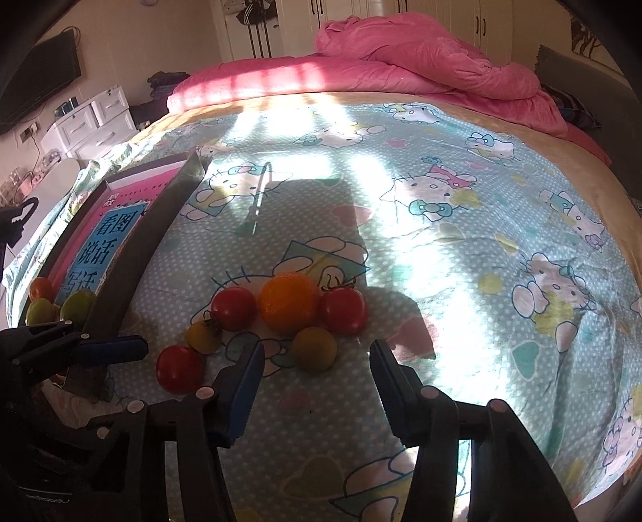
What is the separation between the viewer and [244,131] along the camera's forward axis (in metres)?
0.366

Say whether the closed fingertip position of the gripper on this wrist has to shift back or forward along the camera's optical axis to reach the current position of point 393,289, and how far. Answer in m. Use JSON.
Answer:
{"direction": "forward", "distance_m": 0.027}

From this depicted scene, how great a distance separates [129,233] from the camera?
0.220 metres

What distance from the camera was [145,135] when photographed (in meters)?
0.541

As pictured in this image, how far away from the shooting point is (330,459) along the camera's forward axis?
3.89 inches

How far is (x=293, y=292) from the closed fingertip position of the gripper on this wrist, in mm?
36

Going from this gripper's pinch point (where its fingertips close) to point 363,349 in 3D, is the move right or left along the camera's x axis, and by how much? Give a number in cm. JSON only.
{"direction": "right", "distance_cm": 2.5}

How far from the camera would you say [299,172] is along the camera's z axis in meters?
0.255

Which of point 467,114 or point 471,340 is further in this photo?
point 467,114

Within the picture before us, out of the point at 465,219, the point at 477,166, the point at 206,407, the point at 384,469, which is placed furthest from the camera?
the point at 477,166

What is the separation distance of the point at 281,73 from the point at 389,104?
1.284 ft

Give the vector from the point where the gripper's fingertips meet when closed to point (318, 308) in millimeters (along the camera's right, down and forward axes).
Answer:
(-1, -21, 14)

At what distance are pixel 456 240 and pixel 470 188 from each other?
0.096 meters

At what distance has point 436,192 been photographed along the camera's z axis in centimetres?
21.2

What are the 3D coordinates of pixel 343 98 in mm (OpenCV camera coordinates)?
(55, -404, 436)

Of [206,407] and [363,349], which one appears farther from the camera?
[363,349]

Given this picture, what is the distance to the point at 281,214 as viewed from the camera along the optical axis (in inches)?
8.43

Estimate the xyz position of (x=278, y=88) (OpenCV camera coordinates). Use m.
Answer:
(-0.114, -0.552, 0.542)

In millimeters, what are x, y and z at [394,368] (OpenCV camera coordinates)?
(30, 34, 90)

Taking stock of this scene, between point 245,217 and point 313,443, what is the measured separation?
0.190 m

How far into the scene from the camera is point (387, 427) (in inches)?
4.12

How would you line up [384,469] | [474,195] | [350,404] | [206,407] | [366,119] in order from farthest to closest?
[366,119]
[474,195]
[350,404]
[384,469]
[206,407]

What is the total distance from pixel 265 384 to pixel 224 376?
0.170 ft

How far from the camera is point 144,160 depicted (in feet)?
1.198

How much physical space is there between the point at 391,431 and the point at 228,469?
0.294 feet

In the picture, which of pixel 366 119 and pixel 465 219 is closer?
pixel 465 219
